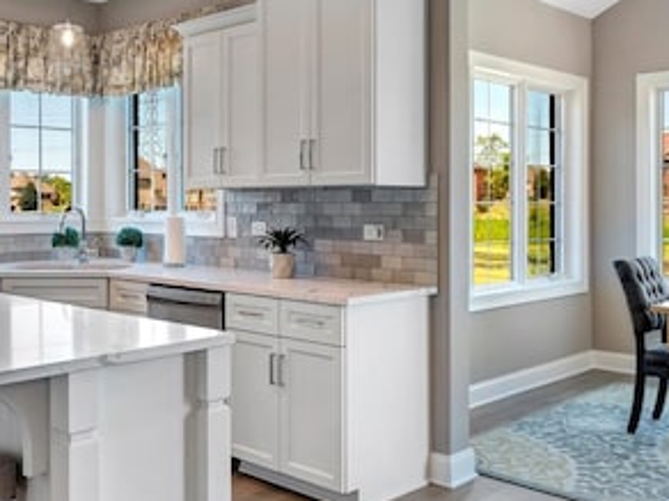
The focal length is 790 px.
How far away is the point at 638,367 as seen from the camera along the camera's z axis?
490 centimetres

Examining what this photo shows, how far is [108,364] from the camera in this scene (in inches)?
83.6

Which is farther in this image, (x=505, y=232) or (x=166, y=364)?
(x=505, y=232)

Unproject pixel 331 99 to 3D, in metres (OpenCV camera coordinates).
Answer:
(-0.02, -0.75, 3.88)

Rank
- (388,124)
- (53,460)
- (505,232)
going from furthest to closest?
(505,232)
(388,124)
(53,460)

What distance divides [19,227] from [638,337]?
13.6 ft

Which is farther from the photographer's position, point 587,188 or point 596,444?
point 587,188

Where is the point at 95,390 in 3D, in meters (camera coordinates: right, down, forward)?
(-0.66, 0.38, 2.14)

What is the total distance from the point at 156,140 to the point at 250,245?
1317mm

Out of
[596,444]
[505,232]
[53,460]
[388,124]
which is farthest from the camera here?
[505,232]

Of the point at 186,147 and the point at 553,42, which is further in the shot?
the point at 553,42

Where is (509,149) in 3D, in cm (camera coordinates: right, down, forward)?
(126, -74, 580)

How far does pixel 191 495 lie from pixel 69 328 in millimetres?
652

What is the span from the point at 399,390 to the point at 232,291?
940mm

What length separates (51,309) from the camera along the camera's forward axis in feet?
9.60

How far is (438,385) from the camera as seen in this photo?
399 centimetres

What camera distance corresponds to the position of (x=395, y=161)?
3811mm

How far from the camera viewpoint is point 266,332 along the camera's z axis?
381 cm

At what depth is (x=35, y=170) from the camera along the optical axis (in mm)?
5593

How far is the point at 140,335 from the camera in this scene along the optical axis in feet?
7.86

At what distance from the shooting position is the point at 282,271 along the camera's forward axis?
4.33m

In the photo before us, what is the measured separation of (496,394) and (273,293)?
2467mm

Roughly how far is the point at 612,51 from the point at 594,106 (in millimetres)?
445
